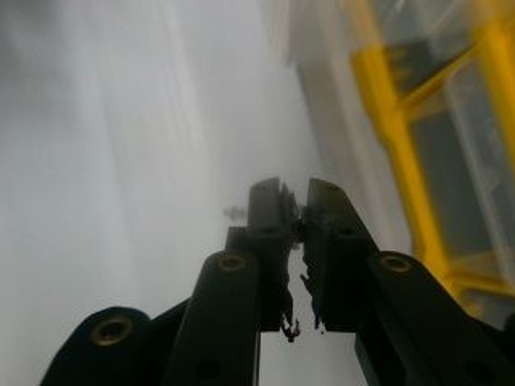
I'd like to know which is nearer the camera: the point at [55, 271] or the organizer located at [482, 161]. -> The organizer located at [482, 161], it seems.
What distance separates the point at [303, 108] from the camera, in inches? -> Approximately 10.6in.
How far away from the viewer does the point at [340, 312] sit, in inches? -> The depth is 3.1in.
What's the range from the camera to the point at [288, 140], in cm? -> Around 26.5cm.
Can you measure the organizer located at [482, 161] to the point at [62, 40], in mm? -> 288mm or so.
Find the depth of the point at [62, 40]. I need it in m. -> It's 0.259m away.
